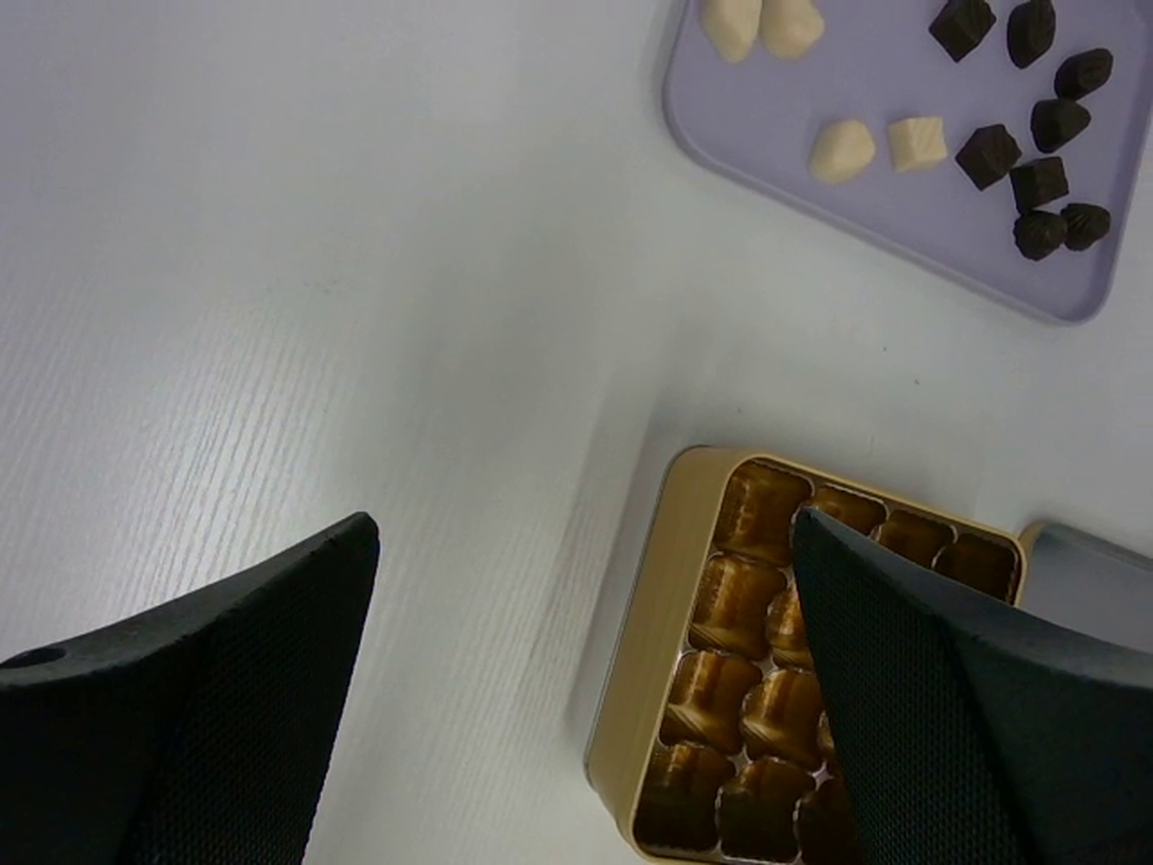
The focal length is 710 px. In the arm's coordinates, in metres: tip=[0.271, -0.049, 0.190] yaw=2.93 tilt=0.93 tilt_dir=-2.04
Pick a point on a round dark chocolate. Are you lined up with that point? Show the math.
Round dark chocolate: pixel (1027, 44)
Going straight down, the gripper lands at: (457, 480)
Gap right in the image ≈ 0.321 m
Gap up in the image ≈ 0.243 m
Image right, in the arm's axes = (cos(yaw), sin(yaw)) = (cos(2.93), sin(2.93)) = (-0.978, 0.210)
Image up, in the arm's axes = (-sin(yaw), cos(yaw)) = (-0.210, -0.978)
Move = gap right * image right + gap up * image up = 0.321 * (-0.978, 0.210) + 0.243 * (-0.210, -0.978) = (-0.365, -0.170) m
Goal = tip + move = (0.271, -0.049) + (-0.365, -0.170) = (-0.094, -0.219) m
Distance to move = sqrt((-0.365)^2 + (-0.170)^2) = 0.403 m
Lined up (within 0.02 m)? 0.403 >= 0.02, so no
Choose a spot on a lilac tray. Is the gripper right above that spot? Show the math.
Lilac tray: pixel (746, 118)
Going straight down, the gripper lands at: (457, 480)
Gap right in the image ≈ 0.145 m
Gap up in the image ≈ 0.181 m
Image right, in the arm's axes = (cos(yaw), sin(yaw)) = (cos(2.93), sin(2.93)) = (-0.978, 0.210)
Image up, in the arm's axes = (-sin(yaw), cos(yaw)) = (-0.210, -0.978)
Move = gap right * image right + gap up * image up = 0.145 * (-0.978, 0.210) + 0.181 * (-0.210, -0.978) = (-0.180, -0.147) m
Goal = tip + move = (0.271, -0.049) + (-0.180, -0.147) = (0.091, -0.196) m
Distance to move = sqrt((-0.180)^2 + (-0.147)^2) = 0.232 m
Lined up (within 0.02 m)? 0.232 >= 0.02, so no
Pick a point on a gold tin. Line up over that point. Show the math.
Gold tin: pixel (710, 746)
Going straight down, the gripper lands at: (457, 480)
Gap right in the image ≈ 0.118 m
Gap up in the image ≈ -0.131 m
Image right, in the arm's axes = (cos(yaw), sin(yaw)) = (cos(2.93), sin(2.93)) = (-0.978, 0.210)
Image up, in the arm's axes = (-sin(yaw), cos(yaw)) = (-0.210, -0.978)
Move = gap right * image right + gap up * image up = 0.118 * (-0.978, 0.210) + (-0.131) * (-0.210, -0.978) = (-0.088, 0.153) m
Goal = tip + move = (0.271, -0.049) + (-0.088, 0.153) = (0.183, 0.104) m
Distance to move = sqrt((-0.088)^2 + 0.153^2) = 0.177 m
Lined up before moving (within 0.02 m)? 0.177 >= 0.02, so no
